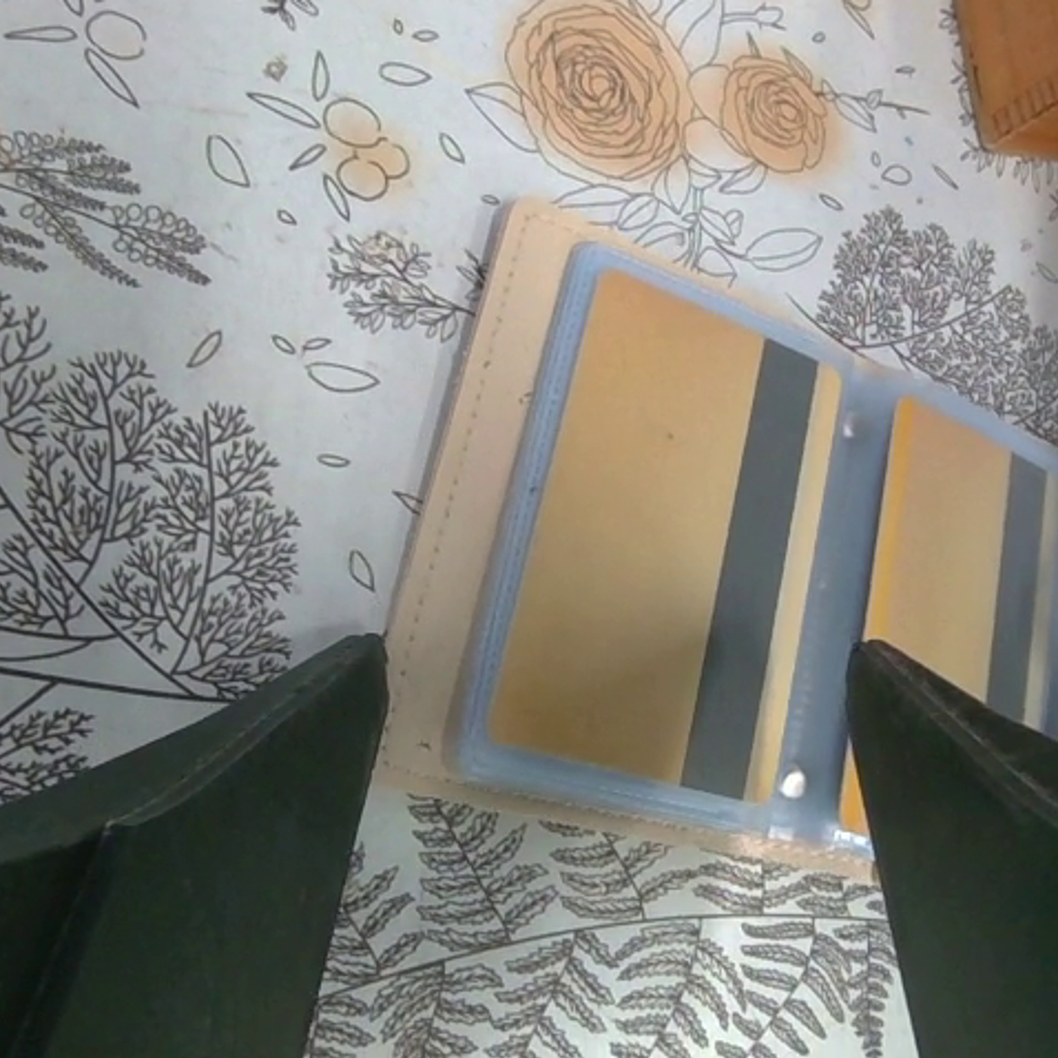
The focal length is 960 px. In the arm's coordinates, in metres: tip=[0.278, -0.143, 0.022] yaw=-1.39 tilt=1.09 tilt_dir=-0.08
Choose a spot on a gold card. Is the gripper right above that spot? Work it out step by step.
Gold card: at (651, 642)
Where the gripper would land: (586, 662)
Offset right in the picture ≈ 0.012 m
Offset up in the picture ≈ 0.004 m
Picture right, in the arm's axes = (cos(yaw), sin(yaw)) = (cos(-1.39), sin(-1.39)) = (0.180, -0.984)
Picture up, in the arm's axes = (-sin(yaw), cos(yaw)) = (0.984, 0.180)
Move = offset right · picture right + offset up · picture up = 0.012 · (0.180, -0.984) + 0.004 · (0.984, 0.180) = (0.006, -0.011) m
Target = tip + move = (0.278, -0.143) + (0.006, -0.011) = (0.284, -0.154) m
Distance to move = √(0.006² + (-0.011)²) = 0.013 m
Lined up (within 0.02 m)? 0.013 < 0.02, so yes
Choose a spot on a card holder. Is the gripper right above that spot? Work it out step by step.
Card holder: at (775, 507)
Where the gripper would land: (586, 662)
Offset right in the picture ≈ 0.038 m
Offset up in the picture ≈ 0.030 m
Picture right, in the arm's axes = (cos(yaw), sin(yaw)) = (cos(-1.39), sin(-1.39)) = (0.180, -0.984)
Picture up, in the arm's axes = (-sin(yaw), cos(yaw)) = (0.984, 0.180)
Move = offset right · picture right + offset up · picture up = 0.038 · (0.180, -0.984) + 0.030 · (0.984, 0.180) = (0.036, -0.032) m
Target = tip + move = (0.278, -0.143) + (0.036, -0.032) = (0.314, -0.175) m
Distance to move = √(0.036² + (-0.032)²) = 0.048 m
Lined up (within 0.02 m)? 0.048 ≥ 0.02, so no
